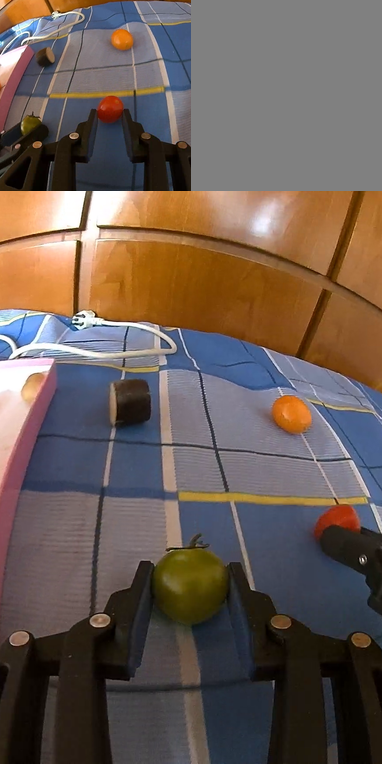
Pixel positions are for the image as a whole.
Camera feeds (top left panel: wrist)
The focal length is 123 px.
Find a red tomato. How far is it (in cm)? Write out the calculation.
Position in the image: (110, 109)
Edges: (110, 95), (110, 123)
Size in the image = 123 - 95 = 28 px
Real size ≈ 2.8 cm
Distance from the camera = focal length · real size / size in the image = 123 · 2.8 / 28 = 12.3 cm
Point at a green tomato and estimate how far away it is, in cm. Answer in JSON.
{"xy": [30, 124], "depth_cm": 11.9}
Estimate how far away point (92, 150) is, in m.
0.076
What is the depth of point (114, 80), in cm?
16.5
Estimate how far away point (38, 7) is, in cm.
34.5
